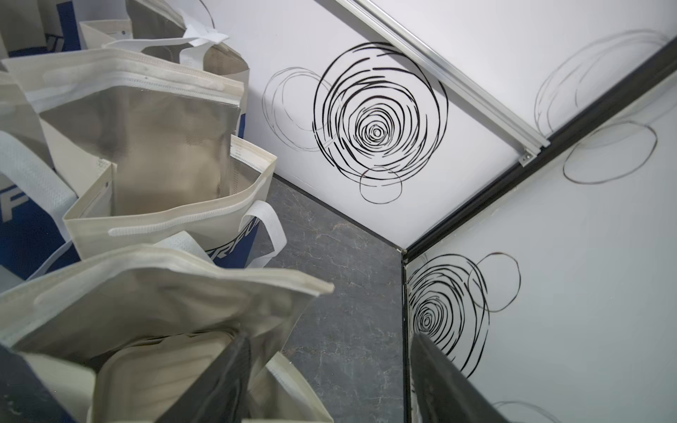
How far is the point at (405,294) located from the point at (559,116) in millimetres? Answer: 531
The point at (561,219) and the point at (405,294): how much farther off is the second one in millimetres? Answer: 286
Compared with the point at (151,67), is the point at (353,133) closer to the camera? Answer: No
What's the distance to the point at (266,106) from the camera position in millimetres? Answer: 603
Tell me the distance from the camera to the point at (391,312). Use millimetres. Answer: 588
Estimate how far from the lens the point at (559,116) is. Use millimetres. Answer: 474
